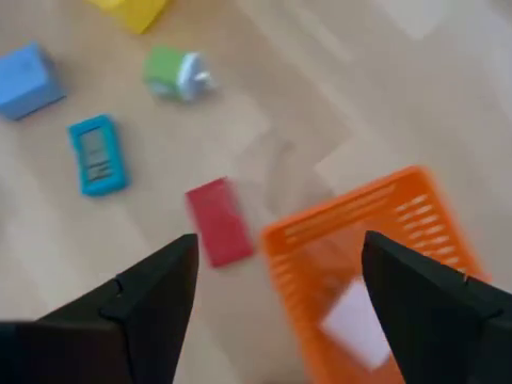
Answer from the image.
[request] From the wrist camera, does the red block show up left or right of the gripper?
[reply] left
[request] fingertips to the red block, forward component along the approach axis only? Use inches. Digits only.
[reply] 5.4
